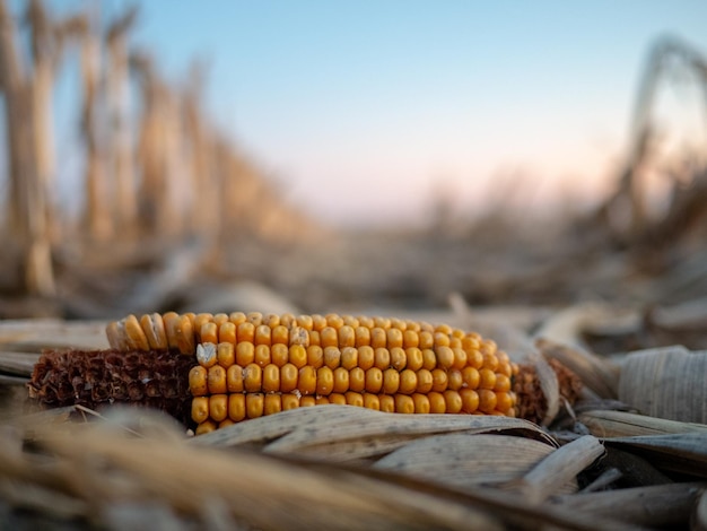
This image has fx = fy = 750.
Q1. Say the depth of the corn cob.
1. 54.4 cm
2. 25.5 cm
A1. 2

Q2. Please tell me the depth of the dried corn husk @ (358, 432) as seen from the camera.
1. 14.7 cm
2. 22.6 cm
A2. 2

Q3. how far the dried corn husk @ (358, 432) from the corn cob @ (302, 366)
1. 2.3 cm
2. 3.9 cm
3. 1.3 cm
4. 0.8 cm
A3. 2

